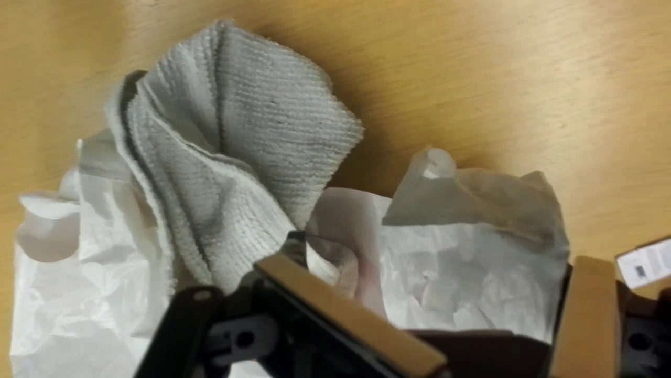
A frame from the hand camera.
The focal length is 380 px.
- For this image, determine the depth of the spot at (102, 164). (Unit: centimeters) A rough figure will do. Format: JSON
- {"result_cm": 23}
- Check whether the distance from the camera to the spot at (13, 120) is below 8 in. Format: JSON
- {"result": false}
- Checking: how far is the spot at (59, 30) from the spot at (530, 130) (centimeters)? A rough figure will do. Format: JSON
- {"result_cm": 35}
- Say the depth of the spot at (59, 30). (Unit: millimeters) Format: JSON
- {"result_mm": 286}
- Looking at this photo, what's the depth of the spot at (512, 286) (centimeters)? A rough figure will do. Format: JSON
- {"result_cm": 14}
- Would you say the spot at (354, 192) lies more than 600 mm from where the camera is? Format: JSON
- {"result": false}
